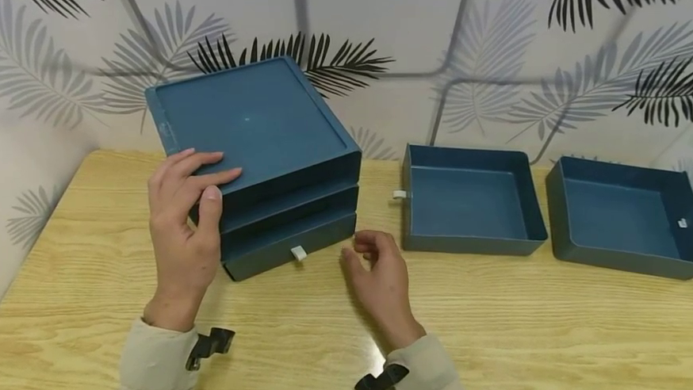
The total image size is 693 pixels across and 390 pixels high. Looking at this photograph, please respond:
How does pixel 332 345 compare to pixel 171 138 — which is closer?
pixel 171 138

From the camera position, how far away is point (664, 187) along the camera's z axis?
0.656 meters

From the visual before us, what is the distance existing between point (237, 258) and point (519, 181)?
0.470 m

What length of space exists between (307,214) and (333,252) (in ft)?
0.330

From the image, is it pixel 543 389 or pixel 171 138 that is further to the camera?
pixel 543 389

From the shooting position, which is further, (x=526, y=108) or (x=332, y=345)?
(x=526, y=108)

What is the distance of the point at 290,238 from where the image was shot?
0.558 m

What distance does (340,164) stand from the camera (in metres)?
0.468

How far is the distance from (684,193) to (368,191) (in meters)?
0.492

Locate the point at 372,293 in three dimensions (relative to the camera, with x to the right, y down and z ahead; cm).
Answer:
(3.3, 13.6, 50.8)

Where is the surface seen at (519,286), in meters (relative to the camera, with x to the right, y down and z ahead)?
(0.248, 0.145, 0.575)

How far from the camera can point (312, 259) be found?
1.978ft

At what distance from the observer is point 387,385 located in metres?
0.470

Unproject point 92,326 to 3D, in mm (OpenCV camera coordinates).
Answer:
(-328, 189, 551)

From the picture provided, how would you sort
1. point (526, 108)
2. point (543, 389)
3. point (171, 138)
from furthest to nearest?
point (526, 108)
point (543, 389)
point (171, 138)

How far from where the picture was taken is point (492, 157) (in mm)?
694

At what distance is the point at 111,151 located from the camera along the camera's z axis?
738 millimetres

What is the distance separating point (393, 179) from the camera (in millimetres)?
693

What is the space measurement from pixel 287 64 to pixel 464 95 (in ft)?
0.844

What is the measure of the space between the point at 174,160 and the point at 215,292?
23.5cm

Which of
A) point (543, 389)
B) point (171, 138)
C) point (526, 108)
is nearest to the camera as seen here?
point (171, 138)

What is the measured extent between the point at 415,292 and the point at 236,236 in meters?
0.256

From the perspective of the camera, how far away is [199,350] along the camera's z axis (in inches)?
16.24
